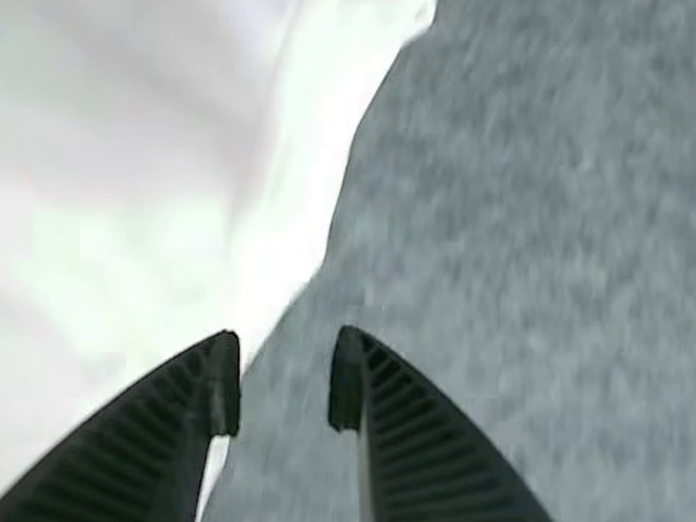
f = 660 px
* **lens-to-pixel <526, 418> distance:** 7.8 inches.
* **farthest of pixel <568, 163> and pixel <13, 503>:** Pixel <568, 163>.
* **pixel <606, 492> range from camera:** 8.0 inches.
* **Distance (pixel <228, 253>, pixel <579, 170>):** 3.9 inches.
